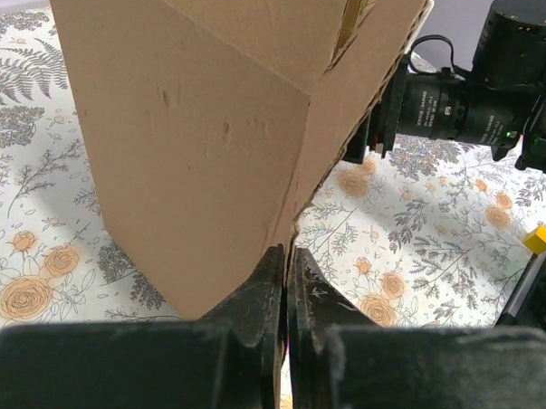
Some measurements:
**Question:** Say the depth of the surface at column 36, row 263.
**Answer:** 355 millimeters.

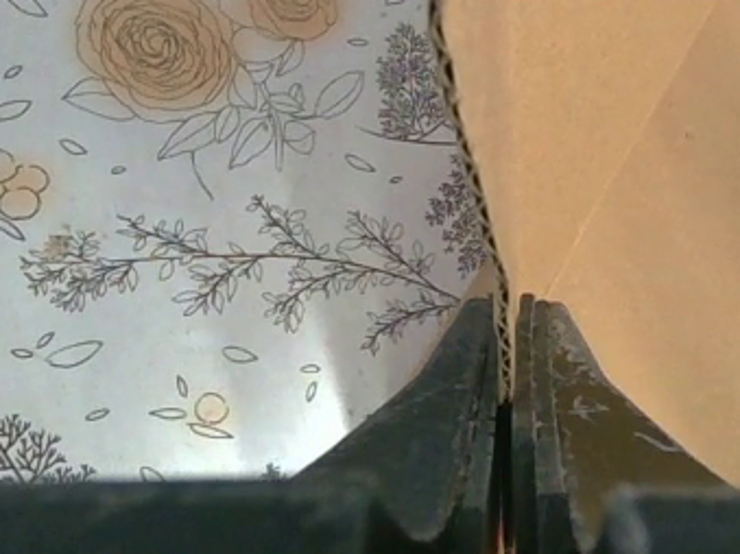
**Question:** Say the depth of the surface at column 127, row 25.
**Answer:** 242 millimeters.

